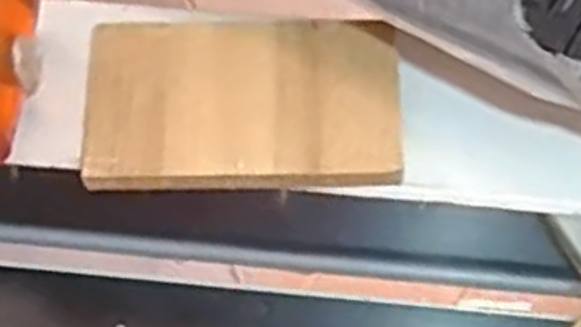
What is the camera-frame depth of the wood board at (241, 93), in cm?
60.1
